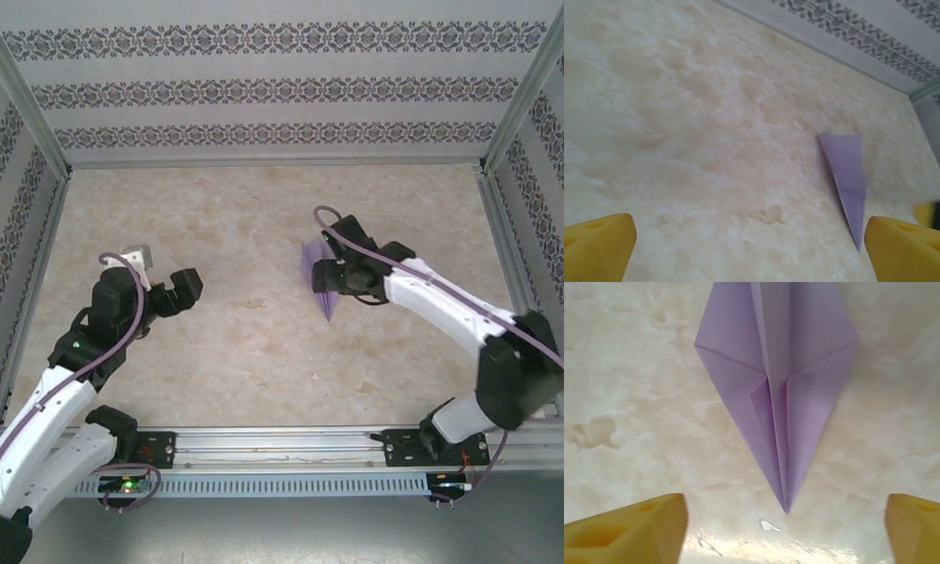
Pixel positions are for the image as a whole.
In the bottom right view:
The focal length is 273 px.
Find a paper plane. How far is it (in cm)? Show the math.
Position in the image: (779, 374)
Endpoints: (719, 392), (853, 329)
Span in the image = √((853 - 719)² + (392 - 329)²) = 148 px
Real span ≈ 11.3 cm
Distance = focal length · real span / span in the image = 273 · 11.3 / 148 = 20.8 cm
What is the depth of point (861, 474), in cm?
19.9
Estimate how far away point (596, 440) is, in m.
0.225
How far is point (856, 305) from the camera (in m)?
0.202
